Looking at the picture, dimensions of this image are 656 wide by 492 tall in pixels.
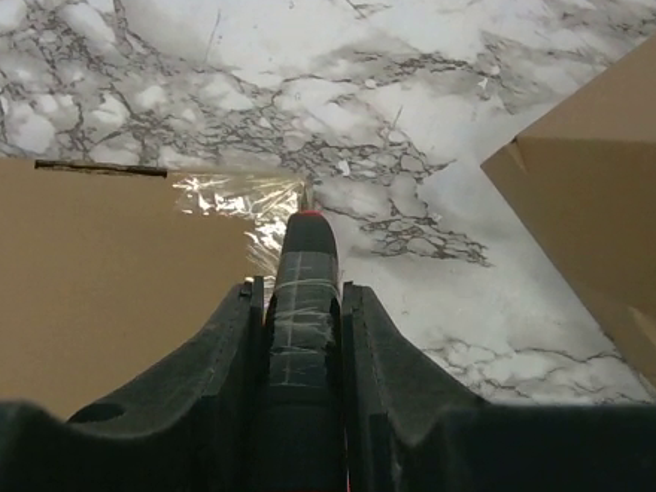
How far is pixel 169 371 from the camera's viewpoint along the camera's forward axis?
0.298 feet

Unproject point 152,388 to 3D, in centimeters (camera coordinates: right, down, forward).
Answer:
(-2.5, 2.0, 8.4)

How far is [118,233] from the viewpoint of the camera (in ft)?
0.83

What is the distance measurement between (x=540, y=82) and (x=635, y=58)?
0.245ft

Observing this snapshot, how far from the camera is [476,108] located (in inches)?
12.08

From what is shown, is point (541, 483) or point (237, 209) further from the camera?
point (237, 209)

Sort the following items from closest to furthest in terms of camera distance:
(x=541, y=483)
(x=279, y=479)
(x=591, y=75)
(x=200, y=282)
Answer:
(x=541, y=483) < (x=279, y=479) < (x=200, y=282) < (x=591, y=75)

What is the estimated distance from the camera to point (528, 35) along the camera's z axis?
12.03 inches

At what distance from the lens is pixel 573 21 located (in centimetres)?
30.4

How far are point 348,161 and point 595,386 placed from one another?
0.17 m

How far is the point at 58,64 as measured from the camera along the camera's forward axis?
32.0cm

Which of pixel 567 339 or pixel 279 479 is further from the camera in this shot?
pixel 567 339

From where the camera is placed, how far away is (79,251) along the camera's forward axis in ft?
0.83

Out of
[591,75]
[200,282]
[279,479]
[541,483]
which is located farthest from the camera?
[591,75]

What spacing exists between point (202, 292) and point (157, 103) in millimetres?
125

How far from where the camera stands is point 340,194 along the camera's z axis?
31.1 centimetres

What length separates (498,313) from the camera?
306 mm

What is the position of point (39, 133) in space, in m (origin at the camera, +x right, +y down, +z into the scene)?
(-0.159, -0.062, 0.320)

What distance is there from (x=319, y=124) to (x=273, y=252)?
0.312ft

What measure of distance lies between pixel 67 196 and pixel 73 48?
0.370 feet

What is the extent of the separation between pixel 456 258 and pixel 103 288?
173 mm

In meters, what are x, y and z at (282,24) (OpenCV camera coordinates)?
(-0.025, -0.120, 0.313)
